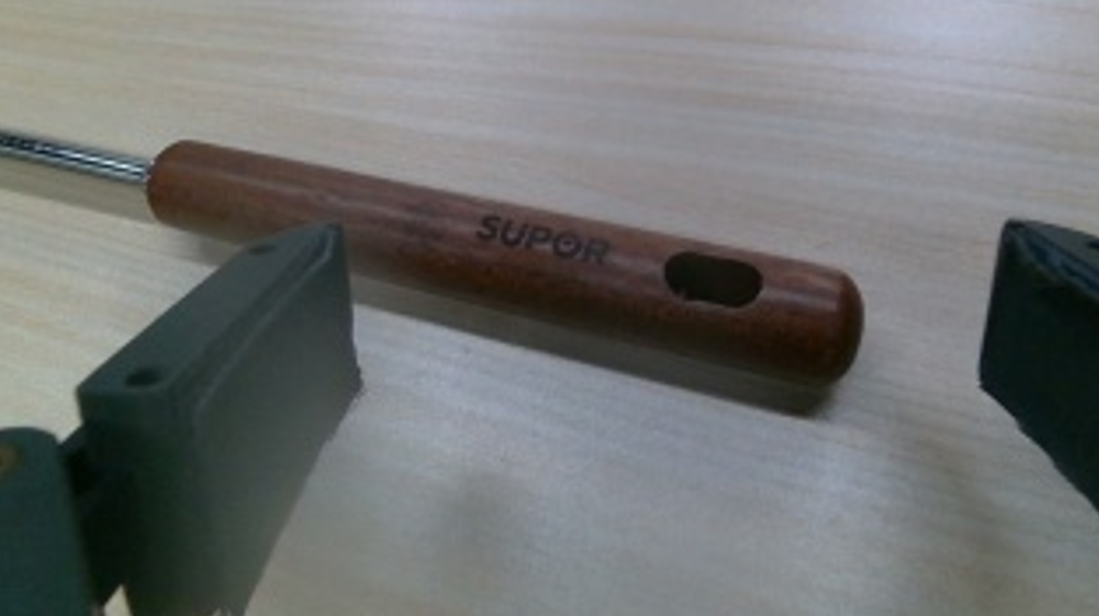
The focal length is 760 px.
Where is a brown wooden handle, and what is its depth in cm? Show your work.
Pixel: (736, 306)
Endpoints: (491, 307), (516, 208)
Size in pixels = sqrt((516 - 491)^2 + (307 - 208)^2) = 102 px
Physical size: about 1.6 cm
Distance from the camera = focal length * physical size / size in pixels = 760 * 1.6 / 102 = 11.9 cm
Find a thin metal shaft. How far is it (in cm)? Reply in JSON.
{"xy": [33, 148], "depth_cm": 16.9}
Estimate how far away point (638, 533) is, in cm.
10.9
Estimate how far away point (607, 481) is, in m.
0.11
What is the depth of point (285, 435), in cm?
7.7
